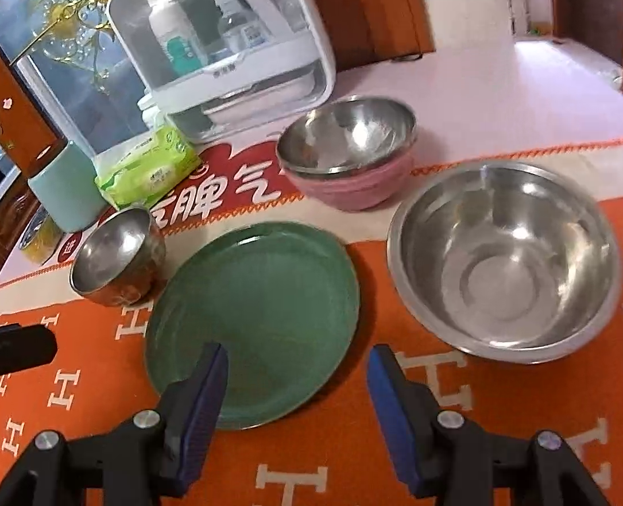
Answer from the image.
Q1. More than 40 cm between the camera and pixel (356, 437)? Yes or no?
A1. No

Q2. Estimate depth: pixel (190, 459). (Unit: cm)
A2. 7.0 cm

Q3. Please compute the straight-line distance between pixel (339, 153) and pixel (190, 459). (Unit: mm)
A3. 281 mm

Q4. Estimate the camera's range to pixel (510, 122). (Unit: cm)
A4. 32.3 cm

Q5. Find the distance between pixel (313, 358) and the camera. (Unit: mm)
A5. 223 mm

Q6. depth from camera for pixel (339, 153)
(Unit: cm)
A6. 30.8 cm

